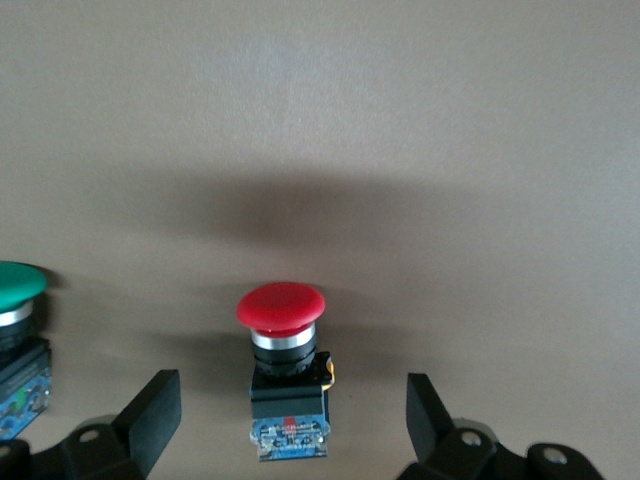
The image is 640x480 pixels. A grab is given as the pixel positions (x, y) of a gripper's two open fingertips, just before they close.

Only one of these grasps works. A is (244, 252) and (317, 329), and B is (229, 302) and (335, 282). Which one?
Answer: B

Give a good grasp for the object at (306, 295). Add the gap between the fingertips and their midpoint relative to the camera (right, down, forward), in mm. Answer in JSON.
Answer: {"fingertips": [[232, 367], [353, 359]], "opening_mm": 59, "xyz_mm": [-14, 60, 189]}

